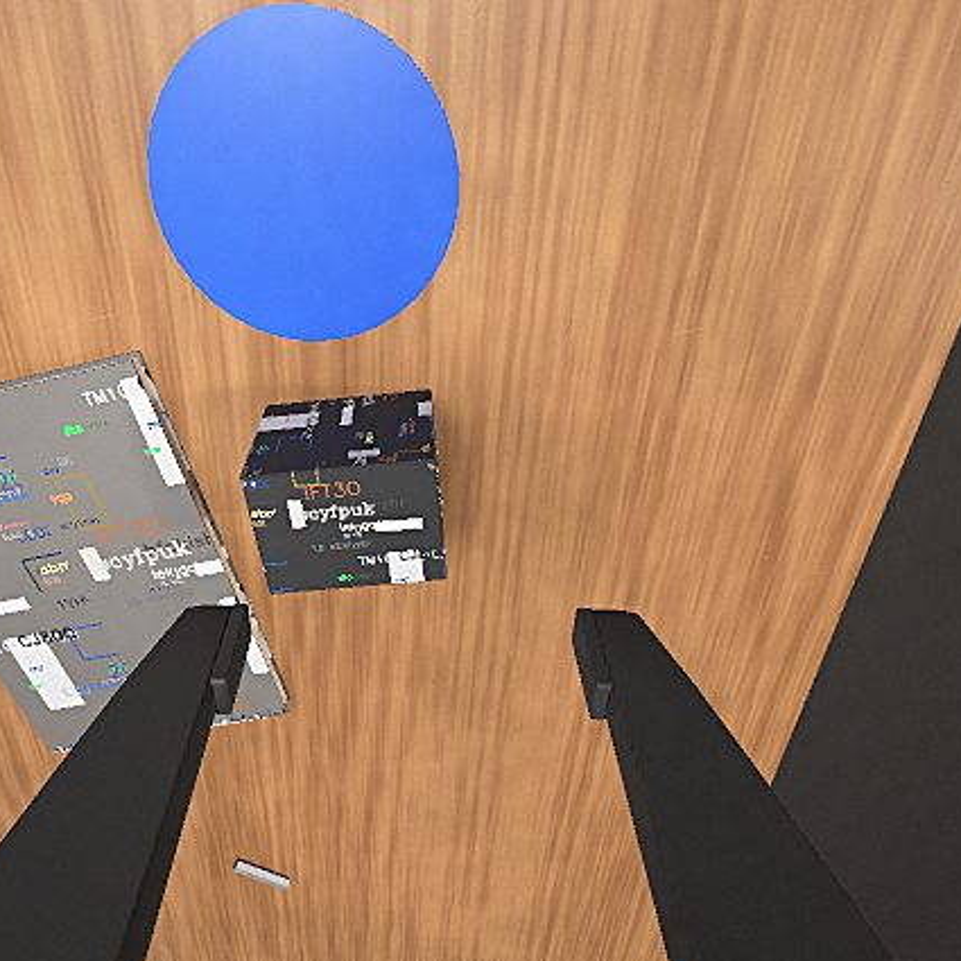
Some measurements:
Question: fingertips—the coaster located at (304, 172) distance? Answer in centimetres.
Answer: 17.9 centimetres

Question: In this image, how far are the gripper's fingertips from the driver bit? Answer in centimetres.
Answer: 37.4 centimetres

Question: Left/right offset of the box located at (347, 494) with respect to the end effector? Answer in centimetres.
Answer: 2.2 centimetres left

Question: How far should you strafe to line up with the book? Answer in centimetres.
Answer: 14.1 centimetres left

